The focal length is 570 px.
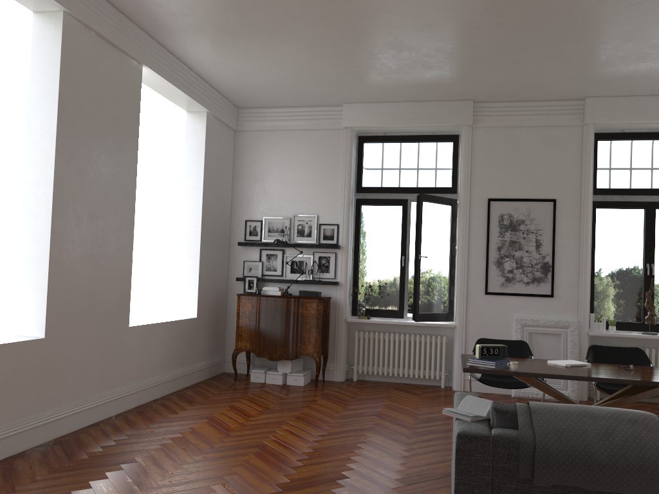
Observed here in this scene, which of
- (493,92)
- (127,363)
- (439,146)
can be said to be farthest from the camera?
(439,146)

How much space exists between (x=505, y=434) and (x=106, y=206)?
4.21 metres

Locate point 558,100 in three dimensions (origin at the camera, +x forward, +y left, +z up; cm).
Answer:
(769, -309, 214)

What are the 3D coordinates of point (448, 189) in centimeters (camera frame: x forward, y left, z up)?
(823, -171, 101)

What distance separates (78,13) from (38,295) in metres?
2.47

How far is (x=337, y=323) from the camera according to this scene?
8.20m

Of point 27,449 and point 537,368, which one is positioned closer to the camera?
point 27,449

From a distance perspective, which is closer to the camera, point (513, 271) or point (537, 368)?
point (537, 368)

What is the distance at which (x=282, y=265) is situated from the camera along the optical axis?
8.40m

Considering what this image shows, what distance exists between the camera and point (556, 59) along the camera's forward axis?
20.7ft

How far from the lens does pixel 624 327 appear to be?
7.67 metres

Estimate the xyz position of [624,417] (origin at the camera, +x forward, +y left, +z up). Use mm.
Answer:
(3152, -1630, -872)

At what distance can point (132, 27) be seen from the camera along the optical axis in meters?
5.79

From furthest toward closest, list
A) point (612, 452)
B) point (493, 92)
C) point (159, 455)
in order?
point (493, 92)
point (159, 455)
point (612, 452)

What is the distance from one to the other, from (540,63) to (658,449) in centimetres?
477

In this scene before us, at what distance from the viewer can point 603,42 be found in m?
5.84

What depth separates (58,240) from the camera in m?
4.88

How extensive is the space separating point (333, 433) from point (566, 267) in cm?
413

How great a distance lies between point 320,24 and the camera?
569 centimetres

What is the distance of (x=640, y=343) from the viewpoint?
7.74m

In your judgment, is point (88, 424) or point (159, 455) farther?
point (88, 424)

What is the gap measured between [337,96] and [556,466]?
601 cm

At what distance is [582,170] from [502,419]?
5.35 meters
